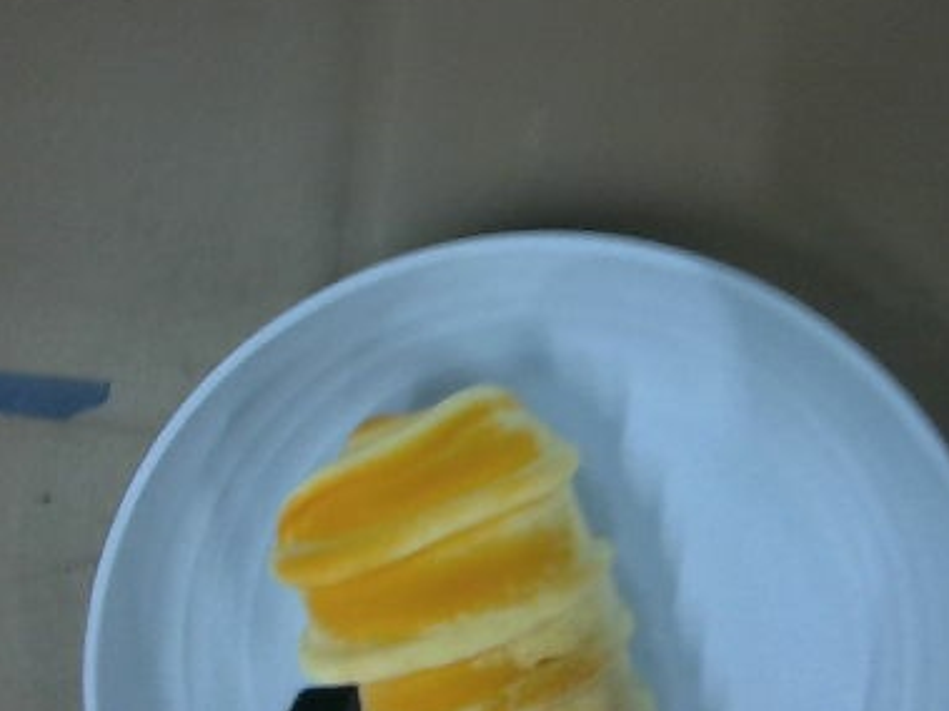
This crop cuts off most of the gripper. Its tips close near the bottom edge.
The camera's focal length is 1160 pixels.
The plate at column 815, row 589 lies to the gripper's right.
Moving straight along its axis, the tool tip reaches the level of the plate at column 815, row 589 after 0.103 meters.
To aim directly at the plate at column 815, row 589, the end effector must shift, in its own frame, down.
